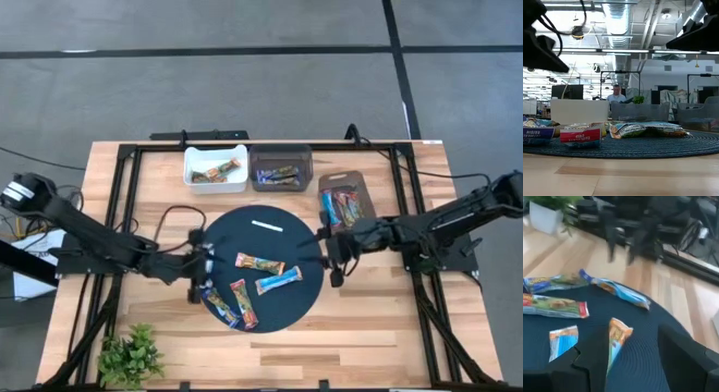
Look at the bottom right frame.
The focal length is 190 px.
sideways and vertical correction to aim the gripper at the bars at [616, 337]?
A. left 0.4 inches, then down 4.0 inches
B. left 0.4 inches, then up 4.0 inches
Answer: A.
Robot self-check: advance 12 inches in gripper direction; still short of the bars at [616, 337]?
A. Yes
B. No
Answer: B.
